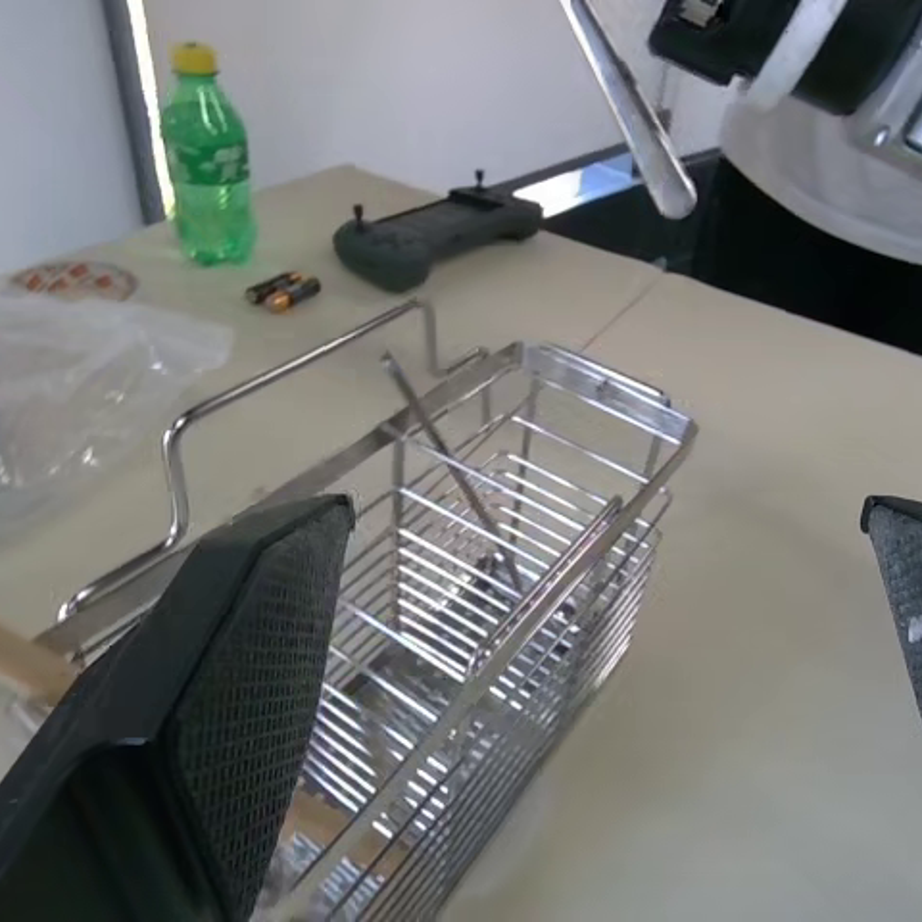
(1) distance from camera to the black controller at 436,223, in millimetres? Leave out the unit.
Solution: 678
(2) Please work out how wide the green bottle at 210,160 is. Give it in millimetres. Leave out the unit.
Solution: 58
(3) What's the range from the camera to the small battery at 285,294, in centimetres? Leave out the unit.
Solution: 58.0
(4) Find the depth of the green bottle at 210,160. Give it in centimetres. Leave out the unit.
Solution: 57.5
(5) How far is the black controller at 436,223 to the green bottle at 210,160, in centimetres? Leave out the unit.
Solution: 19.1
